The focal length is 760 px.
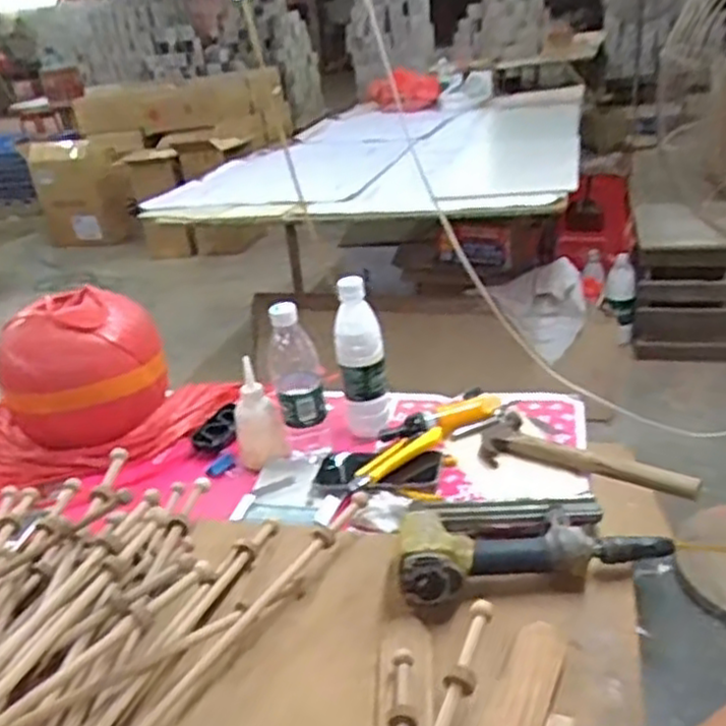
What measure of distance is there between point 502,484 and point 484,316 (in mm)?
1262

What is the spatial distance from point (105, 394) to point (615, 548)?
2.167ft

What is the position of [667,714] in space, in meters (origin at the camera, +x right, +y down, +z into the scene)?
(0.519, 0.599, 1.301)

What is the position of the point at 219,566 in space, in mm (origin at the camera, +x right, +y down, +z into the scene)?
(-150, 212, 794)

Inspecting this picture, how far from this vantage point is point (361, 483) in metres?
0.912

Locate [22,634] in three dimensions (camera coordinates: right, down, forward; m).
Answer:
(-0.277, 0.222, 0.621)

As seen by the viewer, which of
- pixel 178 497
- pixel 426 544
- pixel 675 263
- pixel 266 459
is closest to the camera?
pixel 426 544

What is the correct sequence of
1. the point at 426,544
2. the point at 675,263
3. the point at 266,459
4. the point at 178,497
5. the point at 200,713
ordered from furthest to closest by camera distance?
1. the point at 675,263
2. the point at 266,459
3. the point at 178,497
4. the point at 426,544
5. the point at 200,713

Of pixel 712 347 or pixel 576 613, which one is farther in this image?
pixel 712 347

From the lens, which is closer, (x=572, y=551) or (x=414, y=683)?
(x=414, y=683)

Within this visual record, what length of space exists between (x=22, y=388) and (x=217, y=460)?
0.276 metres

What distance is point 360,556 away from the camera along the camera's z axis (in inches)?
32.35

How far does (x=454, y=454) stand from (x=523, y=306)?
42.26 inches

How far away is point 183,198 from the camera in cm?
209.3

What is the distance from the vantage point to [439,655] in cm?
70.9

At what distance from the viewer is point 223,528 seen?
85.4 centimetres

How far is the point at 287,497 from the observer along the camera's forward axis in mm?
934

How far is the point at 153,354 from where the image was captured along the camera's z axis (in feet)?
3.367

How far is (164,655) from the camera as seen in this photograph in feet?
2.238

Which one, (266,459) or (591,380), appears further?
(591,380)

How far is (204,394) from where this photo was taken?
1138mm

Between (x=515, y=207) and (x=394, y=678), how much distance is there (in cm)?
120.6

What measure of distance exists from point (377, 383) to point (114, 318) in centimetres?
36.2
